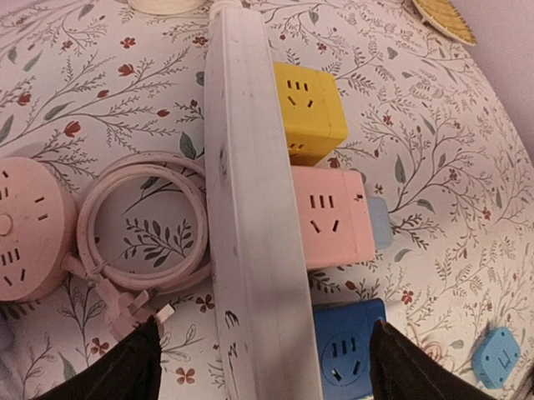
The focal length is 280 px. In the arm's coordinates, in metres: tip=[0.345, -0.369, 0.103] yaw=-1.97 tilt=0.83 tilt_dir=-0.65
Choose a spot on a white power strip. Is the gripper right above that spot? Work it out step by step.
White power strip: pixel (260, 281)
Where the gripper would land: (258, 336)
Offset right in the picture ≈ 0.001 m
Offset up in the picture ≈ 0.023 m
Picture right, in the arm's axes = (cos(yaw), sin(yaw)) = (cos(-1.97), sin(-1.97)) = (-0.389, -0.921)
Picture up, in the arm's axes = (-sin(yaw), cos(yaw)) = (0.921, -0.389)
Move = offset right × picture right + offset up × picture up = 0.001 × (-0.389, -0.921) + 0.023 × (0.921, -0.389) = (0.021, -0.010) m
New position = tip + move = (0.345, -0.369) + (0.021, -0.010) = (0.366, -0.379) m
Length of the move = √(0.021² + (-0.010)²) = 0.023 m
Lined up (within 0.02 m)? 0.023 ≥ 0.02, so no
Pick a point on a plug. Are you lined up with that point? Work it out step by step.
Plug: pixel (315, 127)
Where the gripper would land: (258, 336)
Offset right in the picture ≈ 0.043 m
Offset up in the picture ≈ 0.118 m
Picture right, in the arm's axes = (cos(yaw), sin(yaw)) = (cos(-1.97), sin(-1.97)) = (-0.389, -0.921)
Picture up, in the arm's axes = (-sin(yaw), cos(yaw)) = (0.921, -0.389)
Move = offset right × picture right + offset up × picture up = 0.043 × (-0.389, -0.921) + 0.118 × (0.921, -0.389) = (0.092, -0.086) m
New position = tip + move = (0.345, -0.369) + (0.092, -0.086) = (0.437, -0.455) m
Length of the move = √(0.092² + (-0.086)²) = 0.126 m
Lined up (within 0.02 m)? 0.126 ≥ 0.02, so no
